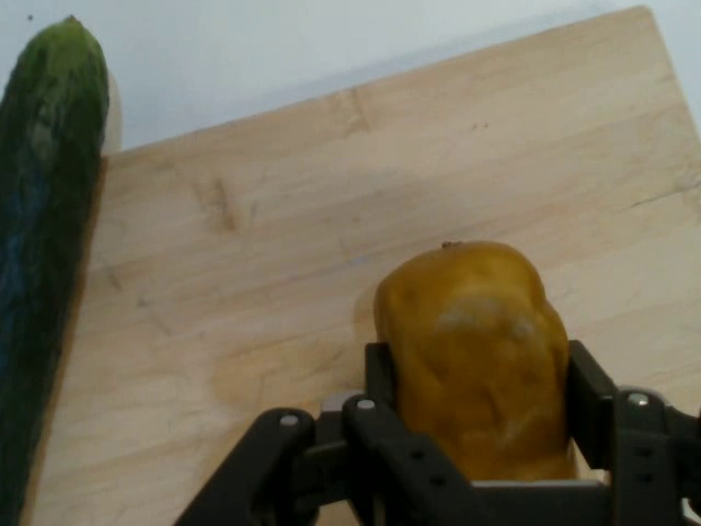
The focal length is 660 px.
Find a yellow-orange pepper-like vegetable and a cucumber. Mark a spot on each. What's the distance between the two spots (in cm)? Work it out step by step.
Yellow-orange pepper-like vegetable: pixel (477, 350), depth ≈ 15.8 cm
Cucumber: pixel (45, 240), depth ≈ 23.2 cm
Gap across the image ≈ 13.9 cm
Depth gap = 23.2 - 15.8 = 7.4 cm
Straight-line distance = √(gap across the image² + depth gap²) = √(13.9² + 7.4²) = 15.7 cm
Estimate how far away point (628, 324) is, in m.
0.228
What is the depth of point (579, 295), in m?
0.231
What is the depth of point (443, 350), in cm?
15.9
